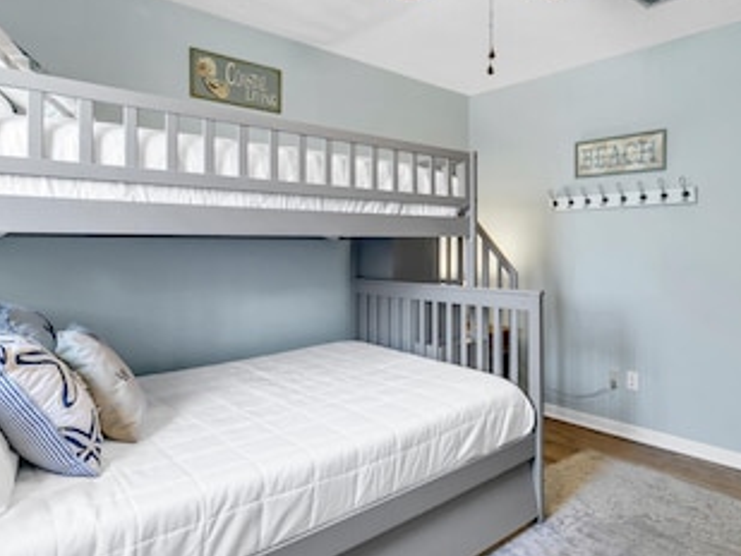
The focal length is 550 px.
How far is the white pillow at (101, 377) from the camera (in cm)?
162.9
